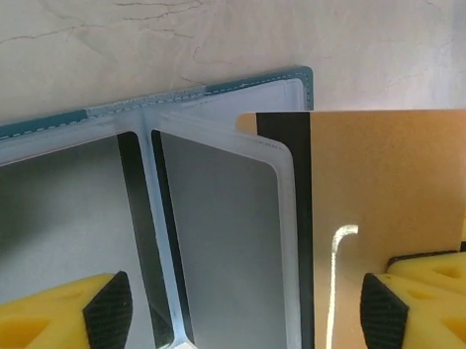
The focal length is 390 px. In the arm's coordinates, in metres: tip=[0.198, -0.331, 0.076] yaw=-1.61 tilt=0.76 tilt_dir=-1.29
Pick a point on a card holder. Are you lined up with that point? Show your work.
Card holder: pixel (147, 188)
Where the gripper would land if lowered straight down: (143, 228)
Error right in the image ≈ 0.002 m
Error up in the image ≈ 0.014 m
Image right, in the arm's axes = (cos(yaw), sin(yaw)) = (cos(-1.61), sin(-1.61)) = (-0.039, -0.999)
Image up, in the arm's axes = (-sin(yaw), cos(yaw)) = (0.999, -0.039)
Move = error right · image right + error up · image up = 0.002 · (-0.039, -0.999) + 0.014 · (0.999, -0.039) = (0.014, -0.003) m
Target = tip + move = (0.198, -0.331) + (0.014, -0.003) = (0.212, -0.334) m
Length of the move = √(0.014² + (-0.003)²) = 0.014 m
Lined up (within 0.02 m)? 0.014 < 0.02, so yes
